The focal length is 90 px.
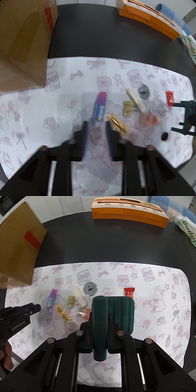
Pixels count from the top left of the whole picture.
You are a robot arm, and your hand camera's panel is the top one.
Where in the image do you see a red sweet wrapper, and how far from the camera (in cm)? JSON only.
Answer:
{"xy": [169, 99], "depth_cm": 21.1}

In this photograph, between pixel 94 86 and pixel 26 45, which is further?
pixel 94 86

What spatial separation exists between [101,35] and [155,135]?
0.312 m

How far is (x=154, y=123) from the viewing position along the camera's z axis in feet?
0.604

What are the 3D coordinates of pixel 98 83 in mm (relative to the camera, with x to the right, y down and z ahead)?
(1, -31, 194)

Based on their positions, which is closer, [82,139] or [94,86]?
[82,139]

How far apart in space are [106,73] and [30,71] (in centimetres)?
15.1

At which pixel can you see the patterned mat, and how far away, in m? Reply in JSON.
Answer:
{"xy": [37, 105], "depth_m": 0.165}

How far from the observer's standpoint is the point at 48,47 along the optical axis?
177mm

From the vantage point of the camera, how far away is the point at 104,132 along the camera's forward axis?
0.180 meters

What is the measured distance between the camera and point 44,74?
0.168 metres

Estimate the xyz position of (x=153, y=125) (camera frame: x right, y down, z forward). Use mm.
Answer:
(145, 71, 201)

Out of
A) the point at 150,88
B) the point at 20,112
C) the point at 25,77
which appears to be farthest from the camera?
the point at 150,88

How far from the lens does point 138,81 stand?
21.1 cm

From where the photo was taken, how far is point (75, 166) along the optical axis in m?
0.158

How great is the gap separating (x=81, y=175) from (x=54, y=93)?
195 millimetres

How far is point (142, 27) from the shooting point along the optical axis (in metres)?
0.267

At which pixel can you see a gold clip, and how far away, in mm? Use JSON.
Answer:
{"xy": [118, 123], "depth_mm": 184}

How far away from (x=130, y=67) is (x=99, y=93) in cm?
10.6

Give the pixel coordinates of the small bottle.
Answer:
[100, 108]

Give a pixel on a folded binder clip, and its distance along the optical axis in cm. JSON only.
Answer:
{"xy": [128, 108], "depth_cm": 19.0}

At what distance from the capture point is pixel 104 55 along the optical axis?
20.7cm

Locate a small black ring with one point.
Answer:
(164, 136)
